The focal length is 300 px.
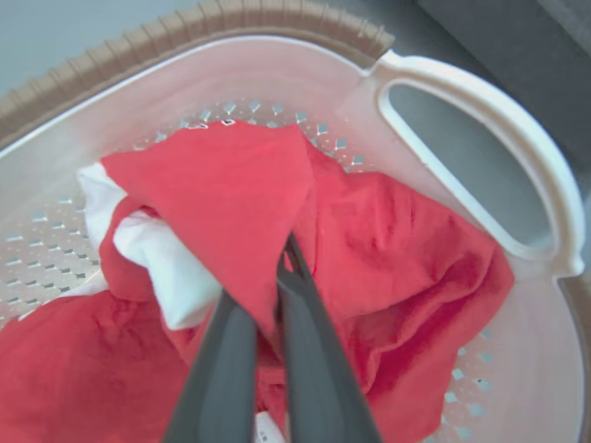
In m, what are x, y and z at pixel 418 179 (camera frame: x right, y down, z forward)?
(0.056, -0.019, 0.140)

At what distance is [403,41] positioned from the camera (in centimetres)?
30.8

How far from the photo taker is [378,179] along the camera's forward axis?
14.3 cm

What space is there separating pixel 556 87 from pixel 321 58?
237 mm

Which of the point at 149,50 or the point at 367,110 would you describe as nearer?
the point at 149,50

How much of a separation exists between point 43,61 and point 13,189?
0.204 m

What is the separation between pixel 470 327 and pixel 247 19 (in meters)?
0.163

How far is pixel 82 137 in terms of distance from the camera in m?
0.114

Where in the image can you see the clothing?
(228, 185)

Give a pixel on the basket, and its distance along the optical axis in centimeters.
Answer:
[142, 51], 10.4 centimeters

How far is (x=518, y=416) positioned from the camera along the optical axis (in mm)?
131

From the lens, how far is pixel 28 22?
23.2cm

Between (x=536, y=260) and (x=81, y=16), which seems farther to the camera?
(x=81, y=16)

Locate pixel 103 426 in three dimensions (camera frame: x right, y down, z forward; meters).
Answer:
(-0.095, 0.102, 0.141)

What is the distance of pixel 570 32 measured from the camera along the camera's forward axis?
0.662ft

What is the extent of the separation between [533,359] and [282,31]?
6.82 inches

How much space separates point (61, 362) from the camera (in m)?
0.144

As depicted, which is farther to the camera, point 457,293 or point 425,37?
point 425,37

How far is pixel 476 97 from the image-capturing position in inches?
3.91
